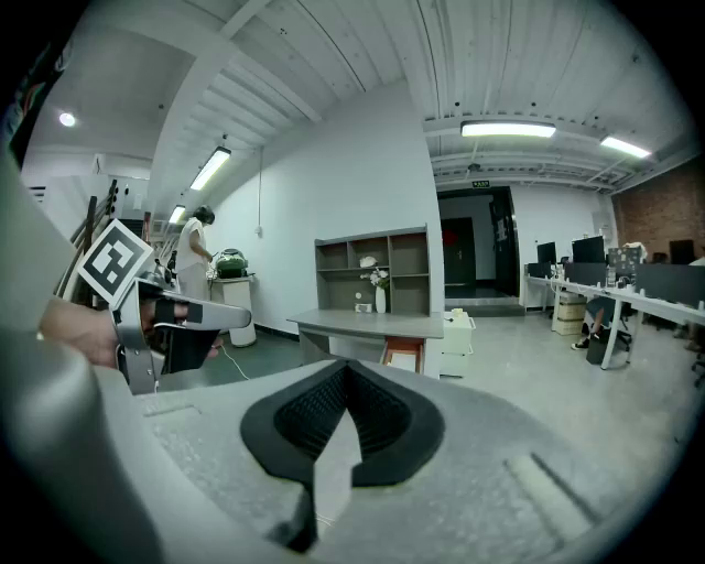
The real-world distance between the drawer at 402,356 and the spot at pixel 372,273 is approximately 584 millimetres.
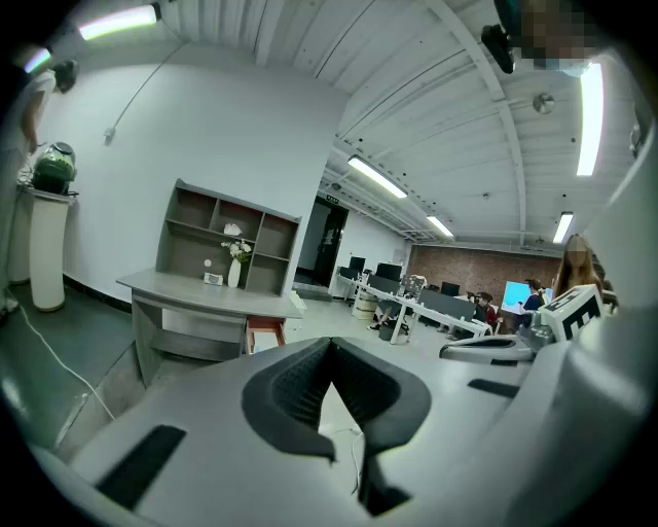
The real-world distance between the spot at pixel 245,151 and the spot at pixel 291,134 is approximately 407 millimetres.
